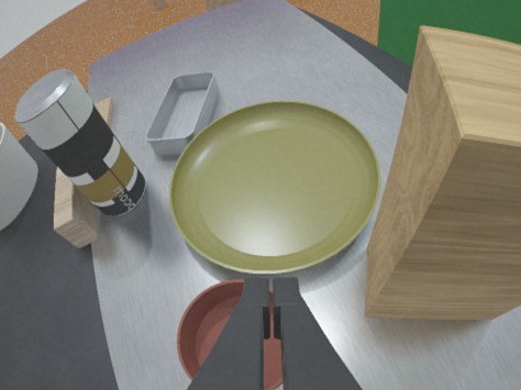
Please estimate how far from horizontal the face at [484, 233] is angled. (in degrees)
90
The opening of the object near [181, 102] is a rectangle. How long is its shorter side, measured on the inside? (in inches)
1.9
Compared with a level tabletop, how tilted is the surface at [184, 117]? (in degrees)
0
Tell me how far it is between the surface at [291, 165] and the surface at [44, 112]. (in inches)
7.7
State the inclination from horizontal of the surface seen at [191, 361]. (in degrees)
87
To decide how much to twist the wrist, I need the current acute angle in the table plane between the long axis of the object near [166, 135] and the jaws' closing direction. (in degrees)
83
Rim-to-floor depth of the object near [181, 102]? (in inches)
0.8
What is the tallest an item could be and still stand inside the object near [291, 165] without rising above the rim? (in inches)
0.7
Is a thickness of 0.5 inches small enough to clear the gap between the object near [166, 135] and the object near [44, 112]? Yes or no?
yes
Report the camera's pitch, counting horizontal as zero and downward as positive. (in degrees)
55
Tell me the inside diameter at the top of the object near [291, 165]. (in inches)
6.4
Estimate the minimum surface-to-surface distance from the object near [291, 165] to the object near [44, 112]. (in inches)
1.4
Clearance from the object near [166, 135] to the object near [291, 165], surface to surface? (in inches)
0.2
